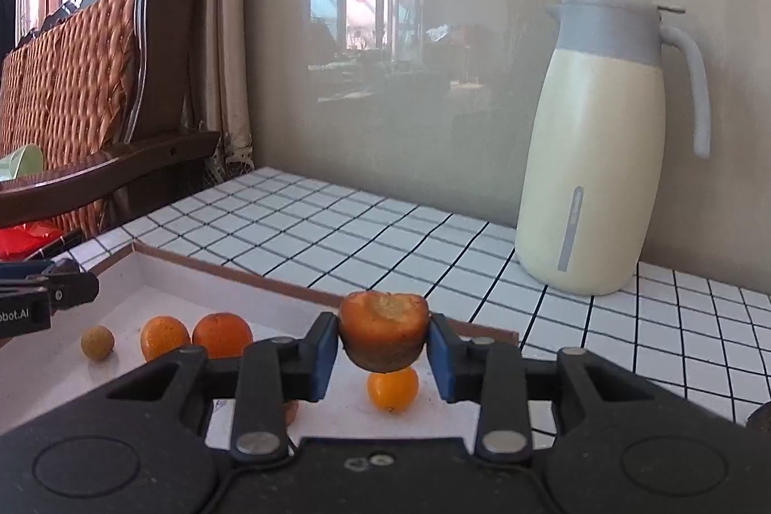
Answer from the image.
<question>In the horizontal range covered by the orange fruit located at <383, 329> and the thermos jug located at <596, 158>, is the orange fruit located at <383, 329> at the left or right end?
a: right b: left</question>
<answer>b: left</answer>
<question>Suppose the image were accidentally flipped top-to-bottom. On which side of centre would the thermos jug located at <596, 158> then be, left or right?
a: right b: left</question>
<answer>a: right</answer>
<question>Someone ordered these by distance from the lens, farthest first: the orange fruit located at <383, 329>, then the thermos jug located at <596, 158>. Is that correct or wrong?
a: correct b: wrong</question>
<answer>b: wrong</answer>
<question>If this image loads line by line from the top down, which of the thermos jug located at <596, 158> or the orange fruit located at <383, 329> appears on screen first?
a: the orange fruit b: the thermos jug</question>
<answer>b: the thermos jug</answer>
